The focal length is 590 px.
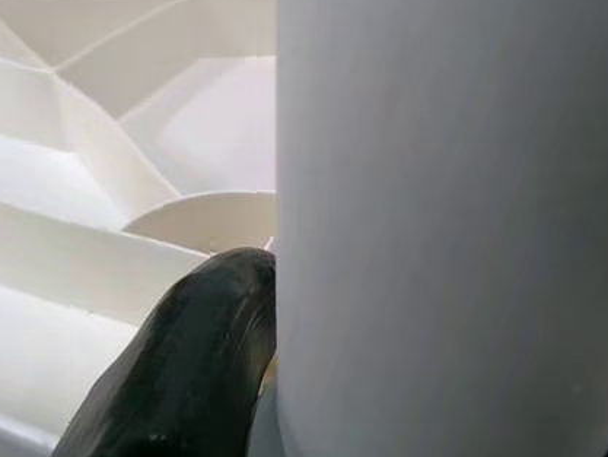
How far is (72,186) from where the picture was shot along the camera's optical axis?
0.567ft

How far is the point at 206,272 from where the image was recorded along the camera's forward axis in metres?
0.076

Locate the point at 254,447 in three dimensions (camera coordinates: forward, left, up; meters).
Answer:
(0.068, 0.006, -0.025)

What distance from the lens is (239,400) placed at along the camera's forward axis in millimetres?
68

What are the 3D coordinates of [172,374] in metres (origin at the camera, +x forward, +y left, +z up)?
(0.062, 0.013, -0.015)

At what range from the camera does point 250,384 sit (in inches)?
2.78

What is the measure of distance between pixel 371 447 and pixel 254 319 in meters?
0.023

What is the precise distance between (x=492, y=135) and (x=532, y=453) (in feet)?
0.096

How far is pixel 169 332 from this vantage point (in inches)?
2.62

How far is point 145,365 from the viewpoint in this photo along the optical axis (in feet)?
0.207

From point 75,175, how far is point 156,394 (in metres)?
0.132

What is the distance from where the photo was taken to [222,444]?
0.207ft

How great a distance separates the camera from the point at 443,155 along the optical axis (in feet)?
0.147

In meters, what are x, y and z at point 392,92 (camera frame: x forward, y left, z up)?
(0.044, -0.007, 0.010)

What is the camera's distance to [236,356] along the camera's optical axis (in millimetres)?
67
